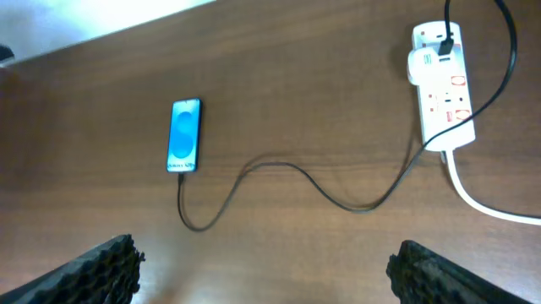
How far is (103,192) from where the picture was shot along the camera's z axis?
0.645 metres

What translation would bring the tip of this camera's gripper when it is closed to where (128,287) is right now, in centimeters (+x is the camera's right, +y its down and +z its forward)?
(-4.6, 1.1, -0.5)

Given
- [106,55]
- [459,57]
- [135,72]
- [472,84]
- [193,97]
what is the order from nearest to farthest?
1. [459,57]
2. [472,84]
3. [193,97]
4. [135,72]
5. [106,55]

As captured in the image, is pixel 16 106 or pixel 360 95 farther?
pixel 16 106

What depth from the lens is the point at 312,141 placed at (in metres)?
0.498

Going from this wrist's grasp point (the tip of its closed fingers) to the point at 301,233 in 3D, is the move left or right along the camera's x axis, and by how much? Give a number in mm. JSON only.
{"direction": "right", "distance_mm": 57}

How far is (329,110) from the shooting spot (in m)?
0.499

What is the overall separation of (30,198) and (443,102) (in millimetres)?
980

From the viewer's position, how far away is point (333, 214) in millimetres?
460

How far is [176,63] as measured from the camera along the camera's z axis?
652mm

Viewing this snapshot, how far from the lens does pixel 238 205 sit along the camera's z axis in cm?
52.1

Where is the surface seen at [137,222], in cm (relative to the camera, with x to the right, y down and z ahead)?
(-28.4, 15.6, 59.4)

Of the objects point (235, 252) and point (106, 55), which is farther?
point (106, 55)

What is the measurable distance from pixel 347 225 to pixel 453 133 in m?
0.212

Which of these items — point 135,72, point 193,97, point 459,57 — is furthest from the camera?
point 135,72

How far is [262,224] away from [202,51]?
0.412m

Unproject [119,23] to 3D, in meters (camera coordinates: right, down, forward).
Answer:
(-0.393, -0.339, 0.720)

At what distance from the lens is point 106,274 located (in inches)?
3.10

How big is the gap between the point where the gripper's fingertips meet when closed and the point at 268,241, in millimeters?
413

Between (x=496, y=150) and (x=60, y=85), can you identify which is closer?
(x=496, y=150)

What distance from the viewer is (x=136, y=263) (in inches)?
3.77

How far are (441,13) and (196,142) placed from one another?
51.0cm

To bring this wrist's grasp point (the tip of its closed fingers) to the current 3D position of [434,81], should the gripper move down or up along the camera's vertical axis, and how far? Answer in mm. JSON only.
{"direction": "up", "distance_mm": 141}

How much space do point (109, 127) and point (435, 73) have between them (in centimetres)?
70.6

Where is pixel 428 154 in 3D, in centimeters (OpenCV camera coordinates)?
(25.2, 0.6, 42.9)

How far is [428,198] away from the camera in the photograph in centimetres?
41.6

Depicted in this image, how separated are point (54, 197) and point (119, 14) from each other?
49.7 centimetres
